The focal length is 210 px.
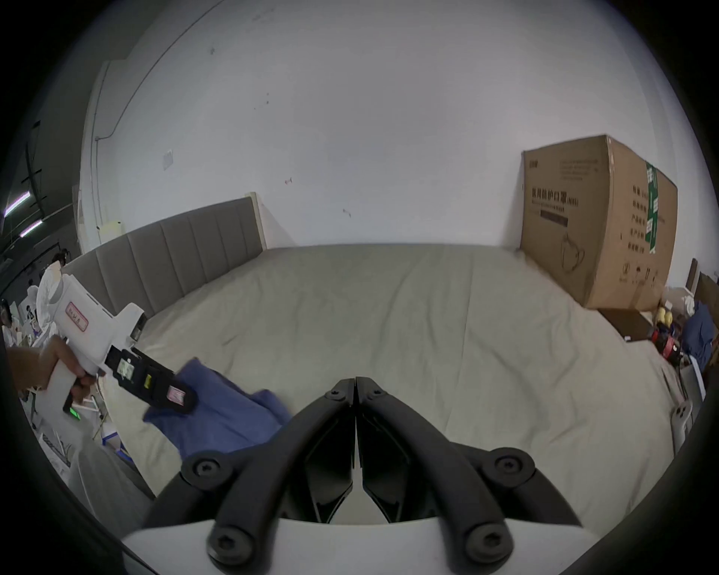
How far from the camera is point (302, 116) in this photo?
87.6cm

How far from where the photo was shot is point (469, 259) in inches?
30.15

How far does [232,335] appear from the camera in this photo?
45.6 cm

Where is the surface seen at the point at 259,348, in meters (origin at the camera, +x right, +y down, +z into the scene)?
(-0.212, 0.128, 0.409)

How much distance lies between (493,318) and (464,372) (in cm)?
18.6

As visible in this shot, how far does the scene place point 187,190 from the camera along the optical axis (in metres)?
1.26

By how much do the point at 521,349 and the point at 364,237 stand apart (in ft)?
3.04

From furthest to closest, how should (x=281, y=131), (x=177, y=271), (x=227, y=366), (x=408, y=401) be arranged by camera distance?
(x=281, y=131) → (x=177, y=271) → (x=227, y=366) → (x=408, y=401)

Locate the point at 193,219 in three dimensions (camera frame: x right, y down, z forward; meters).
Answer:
(-0.772, -0.322, 0.764)

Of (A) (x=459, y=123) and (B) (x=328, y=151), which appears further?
(B) (x=328, y=151)

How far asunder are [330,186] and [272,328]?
84.3 cm

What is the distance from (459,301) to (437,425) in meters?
0.34

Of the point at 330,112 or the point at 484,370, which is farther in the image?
the point at 330,112

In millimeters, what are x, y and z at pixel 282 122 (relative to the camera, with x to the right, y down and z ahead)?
(-433, -929, 912)

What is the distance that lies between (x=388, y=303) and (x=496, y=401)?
13.35 inches

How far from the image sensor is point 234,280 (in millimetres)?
804

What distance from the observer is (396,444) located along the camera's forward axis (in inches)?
2.40

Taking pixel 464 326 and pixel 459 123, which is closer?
pixel 464 326

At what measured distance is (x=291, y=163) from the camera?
101.9 centimetres

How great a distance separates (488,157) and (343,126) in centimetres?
71.9

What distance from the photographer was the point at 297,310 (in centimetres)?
53.8

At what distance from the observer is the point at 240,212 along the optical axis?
3.463 ft

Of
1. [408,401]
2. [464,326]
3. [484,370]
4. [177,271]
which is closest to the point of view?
[408,401]
